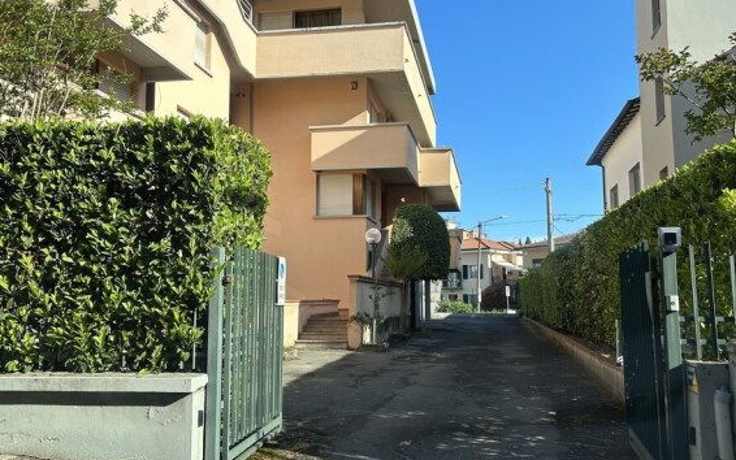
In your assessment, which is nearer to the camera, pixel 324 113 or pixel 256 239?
pixel 256 239

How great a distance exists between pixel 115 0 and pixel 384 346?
10.9 meters

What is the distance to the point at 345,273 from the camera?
1906 cm

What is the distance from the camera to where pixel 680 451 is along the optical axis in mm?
4229

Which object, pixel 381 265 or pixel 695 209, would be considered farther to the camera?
pixel 381 265

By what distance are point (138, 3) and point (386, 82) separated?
1082cm

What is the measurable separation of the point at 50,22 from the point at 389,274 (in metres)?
15.8

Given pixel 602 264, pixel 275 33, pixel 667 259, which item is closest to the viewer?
pixel 667 259

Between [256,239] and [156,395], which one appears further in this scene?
[256,239]

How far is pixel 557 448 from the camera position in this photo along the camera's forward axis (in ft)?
20.1

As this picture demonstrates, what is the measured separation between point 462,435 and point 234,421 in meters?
2.56

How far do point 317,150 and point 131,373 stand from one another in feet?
47.5

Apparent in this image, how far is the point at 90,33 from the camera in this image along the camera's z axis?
8.19 meters

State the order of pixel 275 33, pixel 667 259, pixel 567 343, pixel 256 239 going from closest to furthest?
pixel 667 259
pixel 256 239
pixel 567 343
pixel 275 33

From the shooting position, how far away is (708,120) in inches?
365

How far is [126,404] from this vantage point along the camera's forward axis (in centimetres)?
503

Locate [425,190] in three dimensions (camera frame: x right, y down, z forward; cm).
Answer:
(238, -163, 2617)

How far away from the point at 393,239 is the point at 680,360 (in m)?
16.9

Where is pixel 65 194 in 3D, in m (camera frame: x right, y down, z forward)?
(-2.49, -0.29, 5.30)

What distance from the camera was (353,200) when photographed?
64.1 ft

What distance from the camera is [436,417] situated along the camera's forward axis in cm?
761

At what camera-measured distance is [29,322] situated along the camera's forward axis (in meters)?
5.33

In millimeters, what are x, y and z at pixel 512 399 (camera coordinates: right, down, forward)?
(2022, 2367, 8841)
